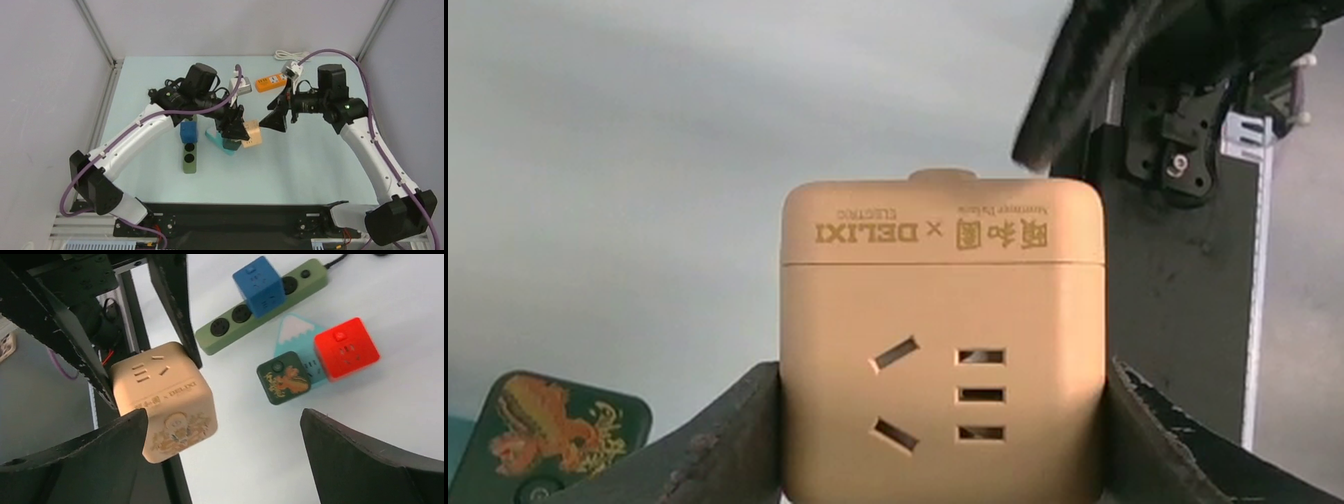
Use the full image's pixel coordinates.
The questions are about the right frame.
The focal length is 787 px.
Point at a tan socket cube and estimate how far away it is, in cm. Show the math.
Position in the image: (947, 344)
Edges: (780, 344), (1106, 344)
Size in pixels = 1106 - 780 = 326 px
True size ≈ 5.6 cm
Depth = focal length · true size / size in pixels = 787 · 5.6 / 326 = 13.5 cm
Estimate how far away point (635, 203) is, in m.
0.388
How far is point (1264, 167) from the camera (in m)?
0.531
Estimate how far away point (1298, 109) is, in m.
0.549
